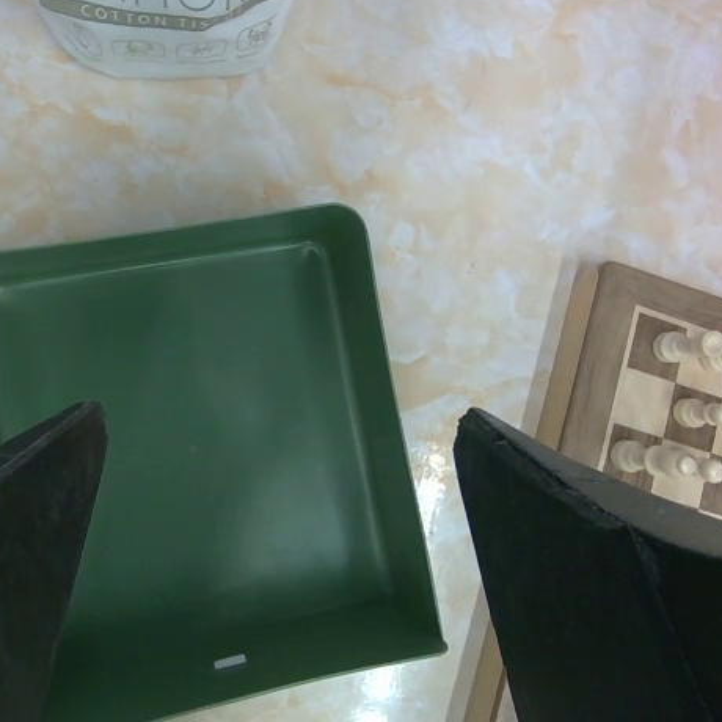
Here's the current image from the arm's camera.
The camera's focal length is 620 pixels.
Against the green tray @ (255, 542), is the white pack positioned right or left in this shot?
left
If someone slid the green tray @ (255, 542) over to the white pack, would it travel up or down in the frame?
up
